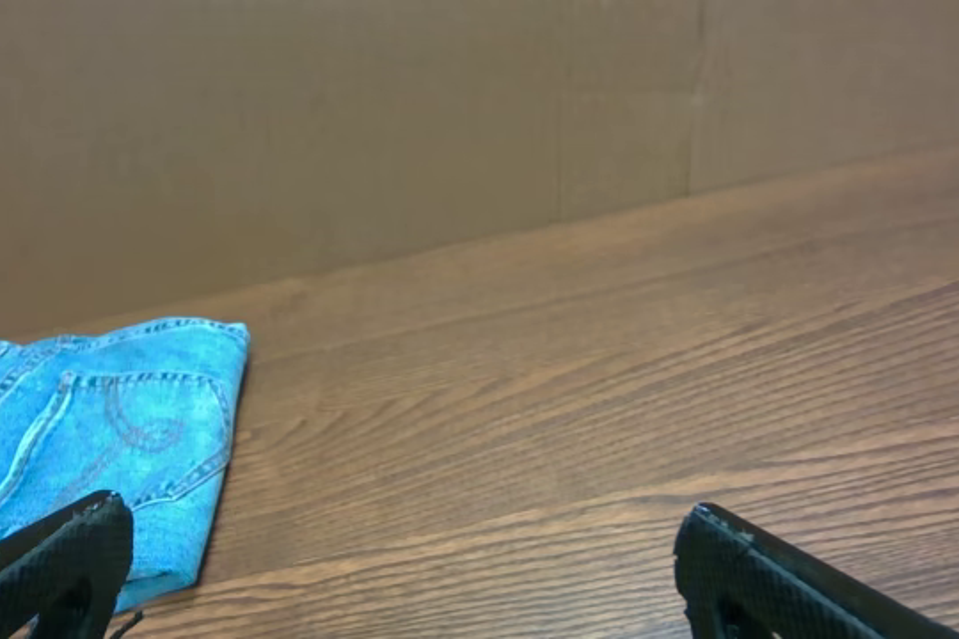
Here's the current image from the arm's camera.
How far is the pocket at (x=128, y=435) from my fingertips? Answer in inches. Roughly is fine. Format: JSON
=> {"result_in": 12}
Find: distance between gripper tips and the light-blue cloth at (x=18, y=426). Answer in inches. Roughly is fine. Format: JSON
=> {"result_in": 15}
